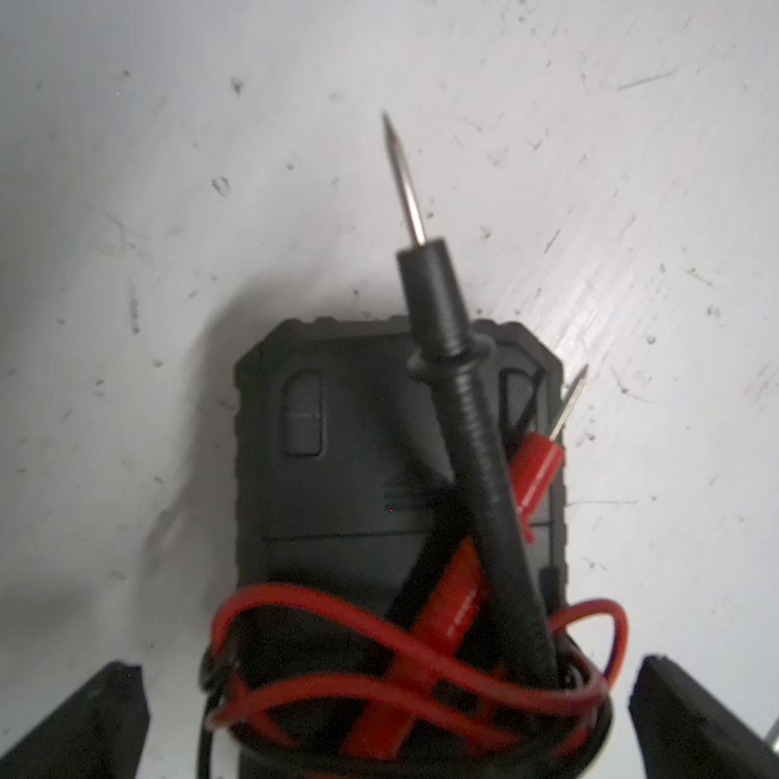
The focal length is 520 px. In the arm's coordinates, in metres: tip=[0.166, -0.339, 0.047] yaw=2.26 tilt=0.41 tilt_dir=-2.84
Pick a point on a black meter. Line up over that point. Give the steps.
Black meter: at (325, 457)
Spot straight below the gripper: (391, 681)
Offset right in the image ≈ -0.012 m
Offset up in the image ≈ 0.039 m
Image right, in the arm's axes = (cos(yaw), sin(yaw)) = (cos(2.26), sin(2.26)) = (-0.636, 0.772)
Image up, in the arm's axes = (-sin(yaw), cos(yaw)) = (-0.772, -0.636)
Move = offset right · image right + offset up · image up = -0.012 · (-0.636, 0.772) + 0.039 · (-0.772, -0.636) = (-0.022, -0.034) m
Target = tip + move = (0.166, -0.339) + (-0.022, -0.034) = (0.144, -0.373) m
Length of the move = √((-0.022)² + (-0.034)²) = 0.040 m
Lined up before moving (within 0.02 m)? 0.040 ≥ 0.02, so no
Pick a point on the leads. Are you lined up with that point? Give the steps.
Leads: at (269, 600)
Spot straight below the gripper: (391, 681)
Offset right in the image ≈ -0.021 m
Offset up in the image ≈ 0.019 m
Image right, in the arm's axes = (cos(yaw), sin(yaw)) = (cos(2.26), sin(2.26)) = (-0.636, 0.772)
Image up, in the arm's axes = (-sin(yaw), cos(yaw)) = (-0.772, -0.636)
Move = offset right · image right + offset up · image up = -0.021 · (-0.636, 0.772) + 0.019 · (-0.772, -0.636) = (-0.001, -0.028) m
Target = tip + move = (0.166, -0.339) + (-0.001, -0.028) = (0.165, -0.367) m
Length of the move = √((-0.001)² + (-0.028)²) = 0.028 m
Lined up (within 0.02 m)? 0.028 ≥ 0.02, so no
